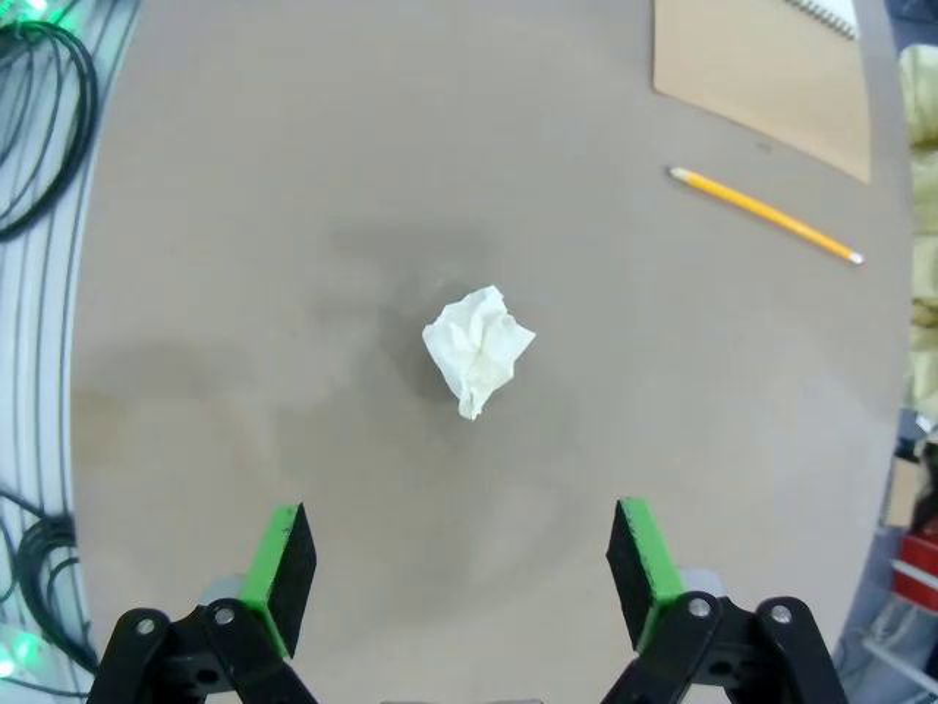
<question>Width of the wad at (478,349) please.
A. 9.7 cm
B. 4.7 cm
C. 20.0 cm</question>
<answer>B. 4.7 cm</answer>
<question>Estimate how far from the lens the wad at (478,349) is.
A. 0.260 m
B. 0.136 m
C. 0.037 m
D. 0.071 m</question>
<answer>A. 0.260 m</answer>
